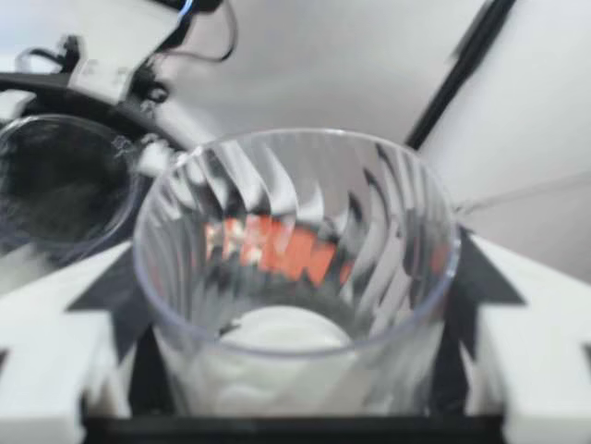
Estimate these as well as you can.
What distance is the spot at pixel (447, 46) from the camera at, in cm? Approximately 83.9 centimeters.
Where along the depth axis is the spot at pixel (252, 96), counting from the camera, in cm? Approximately 98.7 centimeters.
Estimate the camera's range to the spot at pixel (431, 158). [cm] Approximately 87.8 centimeters.
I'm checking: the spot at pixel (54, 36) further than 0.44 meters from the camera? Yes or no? Yes.
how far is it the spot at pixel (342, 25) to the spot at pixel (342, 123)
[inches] Approximately 6.0 inches.
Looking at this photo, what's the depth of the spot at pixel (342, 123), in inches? Approximately 37.3 inches.
